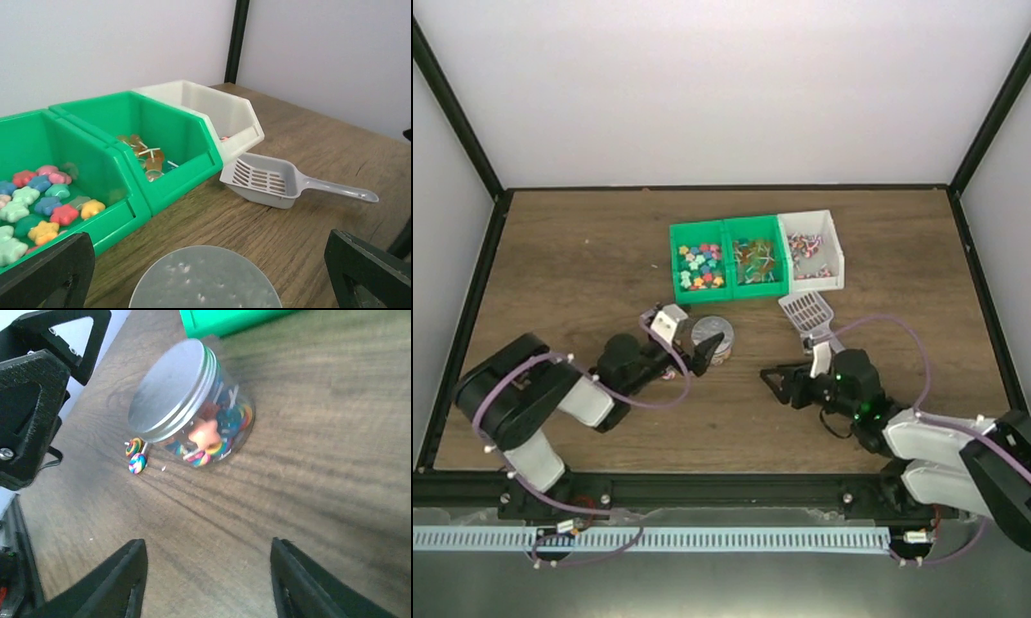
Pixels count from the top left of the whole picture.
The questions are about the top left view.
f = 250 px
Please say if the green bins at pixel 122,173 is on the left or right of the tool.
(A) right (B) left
(B)
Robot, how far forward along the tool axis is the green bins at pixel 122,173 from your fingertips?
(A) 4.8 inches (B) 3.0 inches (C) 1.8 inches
(A)
